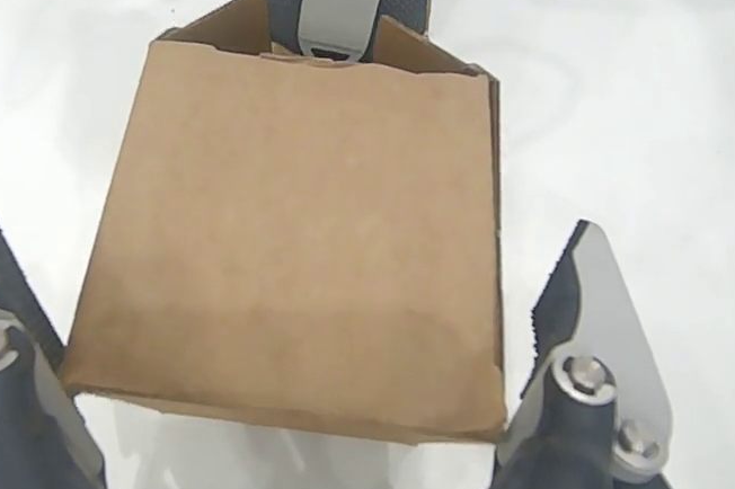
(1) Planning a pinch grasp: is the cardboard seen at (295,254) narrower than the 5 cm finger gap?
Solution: No.
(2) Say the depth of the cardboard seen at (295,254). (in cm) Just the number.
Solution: 10.3
